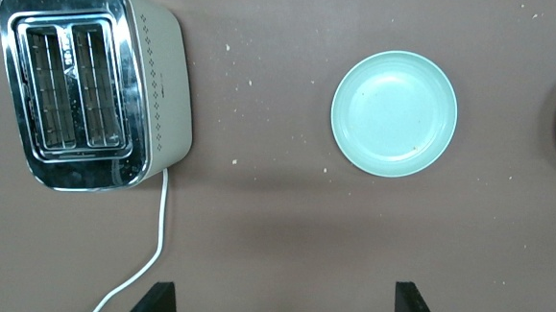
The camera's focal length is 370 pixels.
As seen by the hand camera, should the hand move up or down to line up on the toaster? up
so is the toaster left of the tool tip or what yes
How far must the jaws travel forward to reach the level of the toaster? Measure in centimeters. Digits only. 29.1
